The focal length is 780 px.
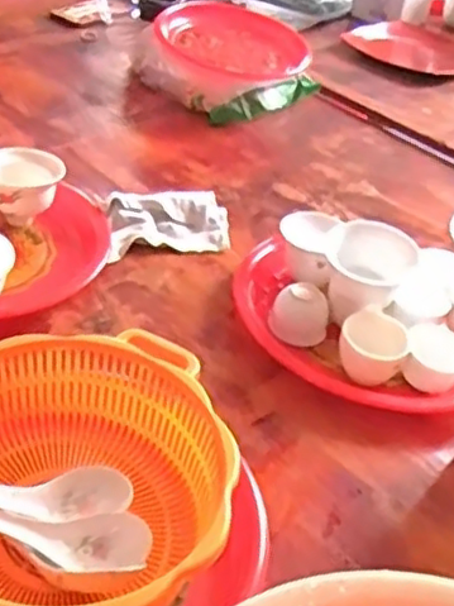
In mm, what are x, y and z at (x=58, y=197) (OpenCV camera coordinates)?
(-185, -116, 843)

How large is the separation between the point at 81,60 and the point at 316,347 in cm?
74.7

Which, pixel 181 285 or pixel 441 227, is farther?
pixel 441 227

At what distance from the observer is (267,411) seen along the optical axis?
672mm

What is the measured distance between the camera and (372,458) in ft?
2.123

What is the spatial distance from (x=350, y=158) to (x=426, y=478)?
0.534 metres

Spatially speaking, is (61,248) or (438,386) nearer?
(438,386)

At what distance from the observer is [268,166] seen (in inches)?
40.26

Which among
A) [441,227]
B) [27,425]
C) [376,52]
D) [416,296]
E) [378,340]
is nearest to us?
[27,425]

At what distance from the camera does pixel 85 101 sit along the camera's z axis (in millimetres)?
1116

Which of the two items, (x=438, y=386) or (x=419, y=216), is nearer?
(x=438, y=386)

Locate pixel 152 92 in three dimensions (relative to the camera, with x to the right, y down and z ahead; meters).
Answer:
(-0.113, -0.318, 1.159)

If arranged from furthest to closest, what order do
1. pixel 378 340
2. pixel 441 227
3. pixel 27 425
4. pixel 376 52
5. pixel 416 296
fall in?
pixel 376 52 > pixel 441 227 > pixel 416 296 > pixel 378 340 > pixel 27 425

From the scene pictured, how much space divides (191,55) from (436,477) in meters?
0.736

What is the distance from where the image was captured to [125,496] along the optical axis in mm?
557

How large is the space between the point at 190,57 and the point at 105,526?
2.602 feet

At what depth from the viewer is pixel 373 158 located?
3.512 ft

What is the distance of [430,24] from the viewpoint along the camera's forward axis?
60.34 inches

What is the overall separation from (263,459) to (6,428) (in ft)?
0.654

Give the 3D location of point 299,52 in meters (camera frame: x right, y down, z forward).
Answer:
(0.109, -0.384, 1.188)

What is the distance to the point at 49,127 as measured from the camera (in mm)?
1069

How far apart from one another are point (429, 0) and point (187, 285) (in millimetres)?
1006

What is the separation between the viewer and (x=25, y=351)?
578 mm
